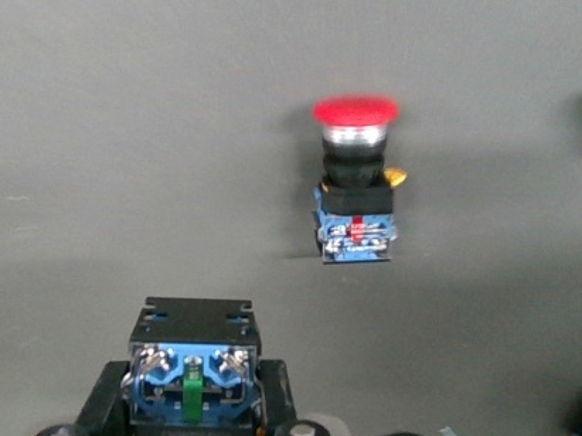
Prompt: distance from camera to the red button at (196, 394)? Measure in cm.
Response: 14.1

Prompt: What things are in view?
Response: A red push button switch, a blue and black contact block, black gripper jaws, a grey surface

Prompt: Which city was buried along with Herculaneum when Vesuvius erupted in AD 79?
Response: Pompeii was buried by the eruption.

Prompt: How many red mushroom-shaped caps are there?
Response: One

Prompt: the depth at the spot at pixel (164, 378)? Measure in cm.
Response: 14.3

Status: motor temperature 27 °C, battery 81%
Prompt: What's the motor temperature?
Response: 27 °C

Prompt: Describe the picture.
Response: A black gripper holds a blue and black switch block with a green middle, while a red mushroom-head push button lies on a grey surface beyond it.

